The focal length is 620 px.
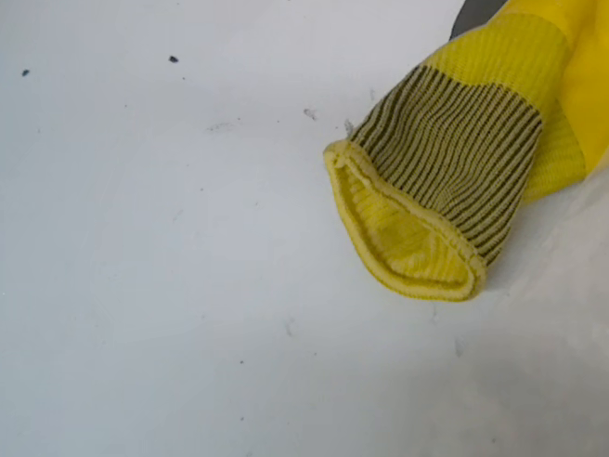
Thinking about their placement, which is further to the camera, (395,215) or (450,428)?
(395,215)

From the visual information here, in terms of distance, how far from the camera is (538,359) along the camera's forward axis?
18.4 cm

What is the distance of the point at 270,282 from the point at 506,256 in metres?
0.079

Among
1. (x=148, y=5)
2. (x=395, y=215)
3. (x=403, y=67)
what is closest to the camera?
(x=395, y=215)

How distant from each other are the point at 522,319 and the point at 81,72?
0.212m

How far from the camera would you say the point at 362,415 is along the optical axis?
189 mm

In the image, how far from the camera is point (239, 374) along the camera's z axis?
20.5cm

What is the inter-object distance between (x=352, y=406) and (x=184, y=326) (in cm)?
6.0

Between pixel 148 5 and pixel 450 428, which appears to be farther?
pixel 148 5

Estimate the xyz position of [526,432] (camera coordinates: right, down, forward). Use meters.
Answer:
(0.064, 0.054, 0.175)

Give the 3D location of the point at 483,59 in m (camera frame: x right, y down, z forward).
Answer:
(0.064, -0.057, 0.213)

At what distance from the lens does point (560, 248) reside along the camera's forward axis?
0.200 metres

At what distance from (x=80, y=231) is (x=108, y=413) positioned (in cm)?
6.6

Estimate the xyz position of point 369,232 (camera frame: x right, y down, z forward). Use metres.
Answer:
(0.023, 0.001, 0.214)

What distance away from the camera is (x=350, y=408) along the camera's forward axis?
191 millimetres

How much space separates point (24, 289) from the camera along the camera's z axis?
0.238 meters

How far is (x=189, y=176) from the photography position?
25.1cm

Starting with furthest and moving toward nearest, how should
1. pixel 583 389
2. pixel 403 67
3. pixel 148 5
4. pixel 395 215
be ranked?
pixel 148 5
pixel 403 67
pixel 395 215
pixel 583 389

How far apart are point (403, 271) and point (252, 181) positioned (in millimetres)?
70

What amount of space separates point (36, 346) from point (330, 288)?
0.090 m

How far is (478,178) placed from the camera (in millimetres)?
197

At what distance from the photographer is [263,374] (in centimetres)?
20.3
